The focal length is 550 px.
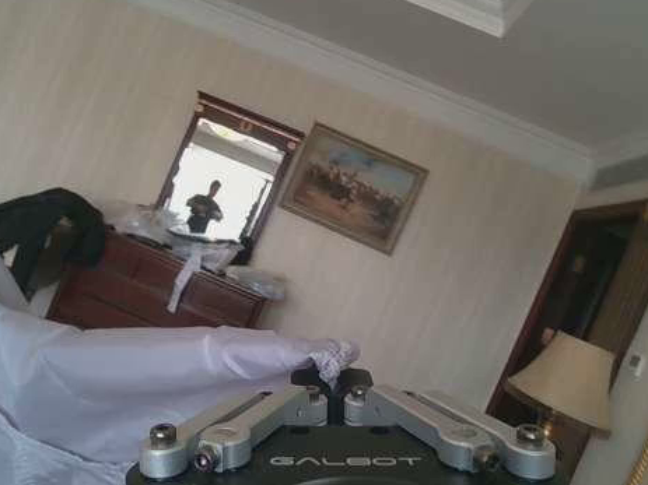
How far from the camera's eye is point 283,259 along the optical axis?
3.641 metres

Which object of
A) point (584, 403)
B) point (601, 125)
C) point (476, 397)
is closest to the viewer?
point (584, 403)

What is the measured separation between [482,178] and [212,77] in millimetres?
1913

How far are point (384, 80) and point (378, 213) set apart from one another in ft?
2.889

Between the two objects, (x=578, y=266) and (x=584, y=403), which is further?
(x=578, y=266)

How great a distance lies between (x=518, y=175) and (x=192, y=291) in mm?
2216

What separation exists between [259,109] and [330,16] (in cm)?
78.8

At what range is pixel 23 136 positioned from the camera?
11.991 feet

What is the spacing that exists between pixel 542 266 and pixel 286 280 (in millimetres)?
1680

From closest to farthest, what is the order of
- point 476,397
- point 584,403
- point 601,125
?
point 584,403
point 601,125
point 476,397

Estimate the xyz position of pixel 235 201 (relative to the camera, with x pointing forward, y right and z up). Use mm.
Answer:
(3596, -582, 267)

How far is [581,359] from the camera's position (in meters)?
2.215

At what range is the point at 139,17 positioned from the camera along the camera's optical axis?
12.034 ft

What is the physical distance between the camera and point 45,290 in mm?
3186

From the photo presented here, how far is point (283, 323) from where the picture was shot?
3585 millimetres

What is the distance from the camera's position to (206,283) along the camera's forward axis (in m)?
3.140

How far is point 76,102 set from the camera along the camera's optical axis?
3.659 meters

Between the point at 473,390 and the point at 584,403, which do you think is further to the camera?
the point at 473,390

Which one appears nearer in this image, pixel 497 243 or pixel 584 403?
pixel 584 403

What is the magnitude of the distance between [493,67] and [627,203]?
1.017 metres

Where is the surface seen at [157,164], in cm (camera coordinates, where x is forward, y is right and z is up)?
(365.0, -112.2, 52.8)

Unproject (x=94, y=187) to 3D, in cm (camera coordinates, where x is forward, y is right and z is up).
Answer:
(364.7, -155.5, 37.1)

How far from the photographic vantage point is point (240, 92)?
365.7 centimetres
